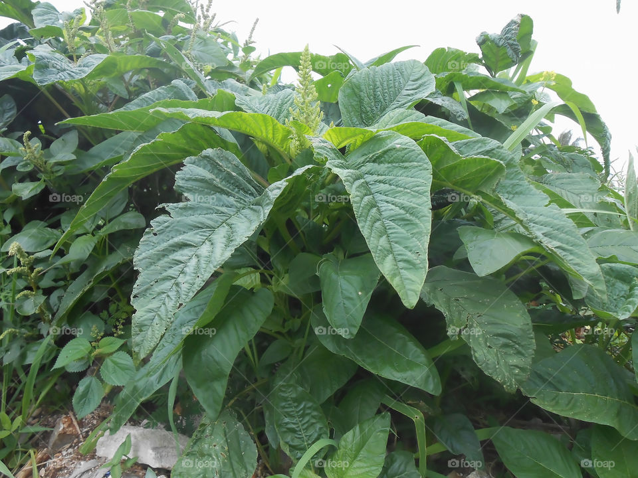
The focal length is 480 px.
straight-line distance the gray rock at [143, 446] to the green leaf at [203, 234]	0.396 m
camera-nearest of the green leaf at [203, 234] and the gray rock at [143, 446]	the green leaf
